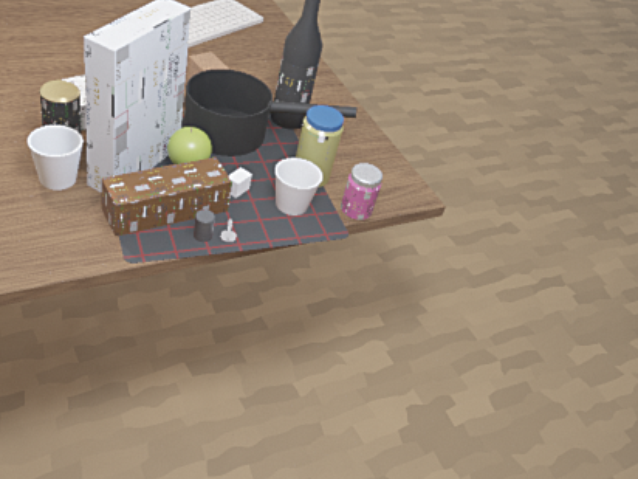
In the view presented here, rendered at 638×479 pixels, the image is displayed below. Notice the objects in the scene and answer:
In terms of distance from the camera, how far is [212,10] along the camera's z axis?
1.750 m

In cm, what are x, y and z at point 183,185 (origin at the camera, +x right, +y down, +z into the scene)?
(-22.8, -9.1, 116.6)

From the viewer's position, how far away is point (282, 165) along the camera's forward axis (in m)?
1.262

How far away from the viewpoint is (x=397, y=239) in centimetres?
229.5

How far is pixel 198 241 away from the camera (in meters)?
1.176

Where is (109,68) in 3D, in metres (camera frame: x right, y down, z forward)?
(-0.316, -0.257, 1.040)

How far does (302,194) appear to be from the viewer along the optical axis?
1229 mm

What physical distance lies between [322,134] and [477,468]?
3.213 ft

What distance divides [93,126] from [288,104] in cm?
39.0

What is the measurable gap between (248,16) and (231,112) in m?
0.428

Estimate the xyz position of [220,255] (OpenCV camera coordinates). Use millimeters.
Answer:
(-167, 26, 1183)

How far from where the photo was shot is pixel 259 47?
1.696 metres

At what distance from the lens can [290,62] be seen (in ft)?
4.483

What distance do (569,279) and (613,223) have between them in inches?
17.25

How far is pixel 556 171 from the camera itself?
2789 mm

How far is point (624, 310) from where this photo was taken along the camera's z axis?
7.439ft
